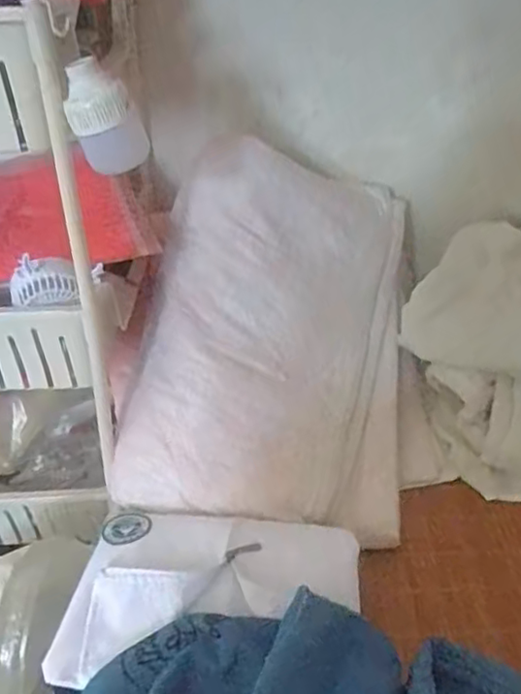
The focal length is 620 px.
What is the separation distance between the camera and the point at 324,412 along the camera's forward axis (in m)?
0.775

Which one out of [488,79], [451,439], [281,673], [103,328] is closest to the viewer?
[281,673]

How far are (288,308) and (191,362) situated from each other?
148 millimetres

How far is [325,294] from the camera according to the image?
2.730 ft

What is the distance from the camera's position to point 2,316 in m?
0.652

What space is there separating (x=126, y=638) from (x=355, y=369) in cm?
42.9

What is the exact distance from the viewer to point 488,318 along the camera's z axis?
815 millimetres

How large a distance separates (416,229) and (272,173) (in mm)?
362

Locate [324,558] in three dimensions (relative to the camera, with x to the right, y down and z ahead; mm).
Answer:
(67, 224, 649)

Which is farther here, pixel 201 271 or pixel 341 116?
pixel 341 116

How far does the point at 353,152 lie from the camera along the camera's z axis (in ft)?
3.222

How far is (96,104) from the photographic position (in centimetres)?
52.5

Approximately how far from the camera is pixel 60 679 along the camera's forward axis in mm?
574

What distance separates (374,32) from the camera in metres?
0.909

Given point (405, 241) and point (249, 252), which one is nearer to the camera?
point (249, 252)

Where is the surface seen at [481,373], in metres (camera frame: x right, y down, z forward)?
(0.293, 0.035, 0.817)

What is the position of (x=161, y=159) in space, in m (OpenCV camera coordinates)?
(-0.159, -0.302, 1.010)

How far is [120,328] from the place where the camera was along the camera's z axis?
748 mm

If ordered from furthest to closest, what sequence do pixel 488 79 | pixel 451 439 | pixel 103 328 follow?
1. pixel 488 79
2. pixel 451 439
3. pixel 103 328

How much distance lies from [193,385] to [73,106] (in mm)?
344

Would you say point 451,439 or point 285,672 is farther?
point 451,439

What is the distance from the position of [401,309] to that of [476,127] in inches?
13.59

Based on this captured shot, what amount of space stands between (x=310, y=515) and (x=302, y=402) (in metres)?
0.136
